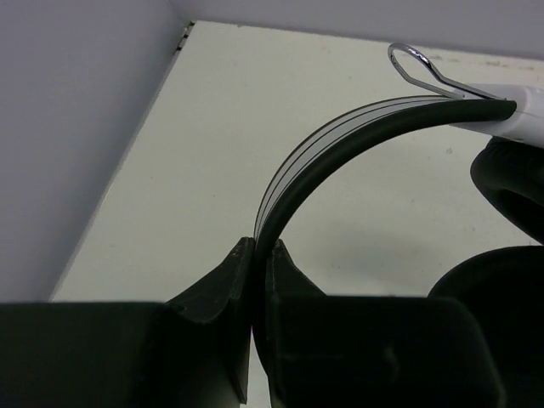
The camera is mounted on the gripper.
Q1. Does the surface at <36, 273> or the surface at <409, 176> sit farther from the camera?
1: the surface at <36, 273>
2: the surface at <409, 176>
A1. 1

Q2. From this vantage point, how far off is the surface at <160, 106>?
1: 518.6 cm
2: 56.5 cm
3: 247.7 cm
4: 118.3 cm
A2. 2

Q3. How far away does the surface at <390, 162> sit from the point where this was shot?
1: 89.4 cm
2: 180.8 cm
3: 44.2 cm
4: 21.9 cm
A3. 3

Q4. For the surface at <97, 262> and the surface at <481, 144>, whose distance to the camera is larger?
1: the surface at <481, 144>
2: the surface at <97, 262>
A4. 2

